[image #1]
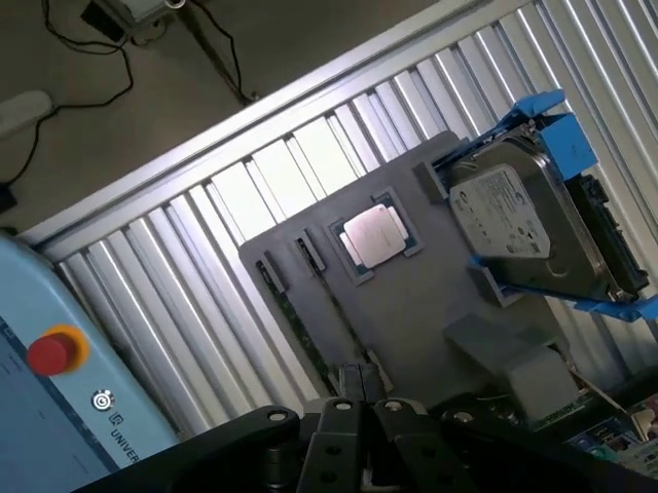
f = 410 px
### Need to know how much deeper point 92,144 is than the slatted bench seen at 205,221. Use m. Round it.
0.85

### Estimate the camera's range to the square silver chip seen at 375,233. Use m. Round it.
0.32

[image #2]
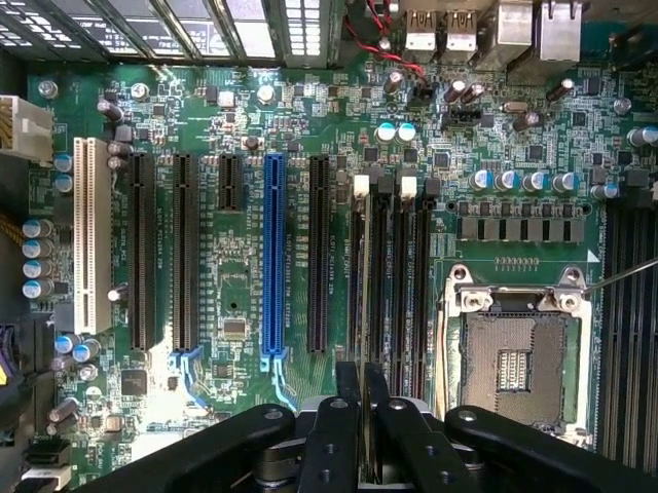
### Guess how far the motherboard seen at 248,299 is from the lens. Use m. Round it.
0.19

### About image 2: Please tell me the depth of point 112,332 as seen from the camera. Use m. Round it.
0.19

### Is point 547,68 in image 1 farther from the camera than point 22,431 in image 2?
yes

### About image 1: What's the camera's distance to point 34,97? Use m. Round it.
1.18

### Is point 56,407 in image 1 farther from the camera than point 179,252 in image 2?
yes

